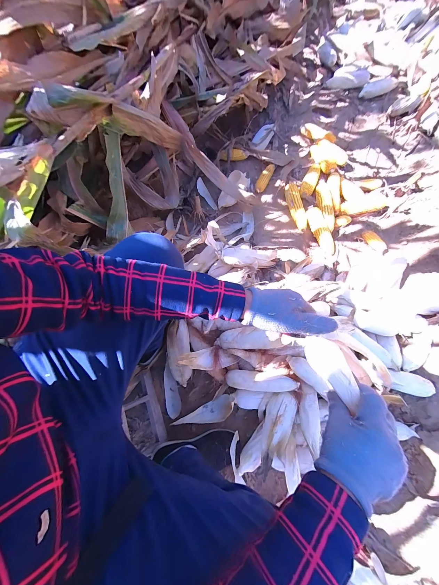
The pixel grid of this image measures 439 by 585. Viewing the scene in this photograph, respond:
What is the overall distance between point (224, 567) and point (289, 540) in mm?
89

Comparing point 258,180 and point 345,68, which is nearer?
point 258,180

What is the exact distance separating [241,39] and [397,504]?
1.624m

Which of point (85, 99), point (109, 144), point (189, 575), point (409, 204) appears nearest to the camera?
point (189, 575)

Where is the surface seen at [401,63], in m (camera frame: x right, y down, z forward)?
(0.952, -1.199, 1.087)

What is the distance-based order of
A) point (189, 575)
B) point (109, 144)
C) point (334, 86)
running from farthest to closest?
point (334, 86) → point (109, 144) → point (189, 575)

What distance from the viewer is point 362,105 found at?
1020mm

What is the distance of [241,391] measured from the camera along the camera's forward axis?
1.950 ft

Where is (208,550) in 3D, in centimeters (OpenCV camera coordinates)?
(-1.2, 29.3, 23.5)

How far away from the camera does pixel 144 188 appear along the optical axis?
0.655m

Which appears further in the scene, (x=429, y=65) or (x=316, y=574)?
(x=429, y=65)

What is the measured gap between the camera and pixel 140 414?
0.624 meters

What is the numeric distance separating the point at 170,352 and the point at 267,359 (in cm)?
28.0

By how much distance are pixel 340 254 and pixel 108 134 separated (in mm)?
831

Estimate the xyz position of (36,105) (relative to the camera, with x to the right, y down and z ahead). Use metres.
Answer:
(-0.336, -0.344, 0.382)

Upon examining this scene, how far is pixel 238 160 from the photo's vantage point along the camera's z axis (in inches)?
35.42

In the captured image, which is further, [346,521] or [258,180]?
[258,180]

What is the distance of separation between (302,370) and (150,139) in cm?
81.1

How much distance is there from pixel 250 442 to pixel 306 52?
1860mm

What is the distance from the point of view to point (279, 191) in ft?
2.771

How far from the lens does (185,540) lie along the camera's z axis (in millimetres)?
245

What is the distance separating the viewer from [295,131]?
95.9cm

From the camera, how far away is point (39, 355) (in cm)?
30.4
